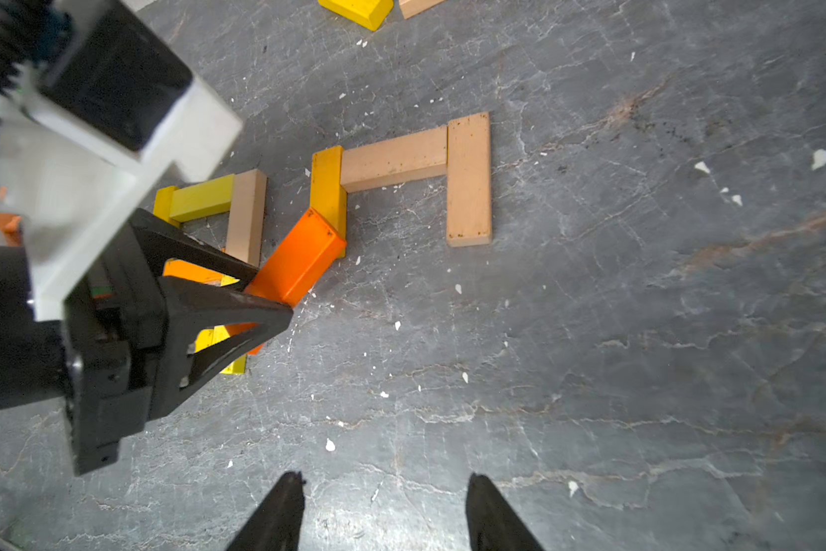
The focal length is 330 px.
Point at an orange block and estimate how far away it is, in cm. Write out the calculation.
Position in the image: (311, 247)
Endpoints: (276, 248), (316, 280)
Span in pixels = √((316 - 276)² + (280 - 248)²) = 51 px
Physical span ≈ 3.2 cm
Depth = focal length × physical span / span in pixels = 330 × 3.2 / 51 = 20.7 cm
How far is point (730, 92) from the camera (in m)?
0.20
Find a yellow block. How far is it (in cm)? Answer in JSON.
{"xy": [328, 195], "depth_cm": 28.1}
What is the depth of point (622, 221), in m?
0.21
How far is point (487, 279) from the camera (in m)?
0.23
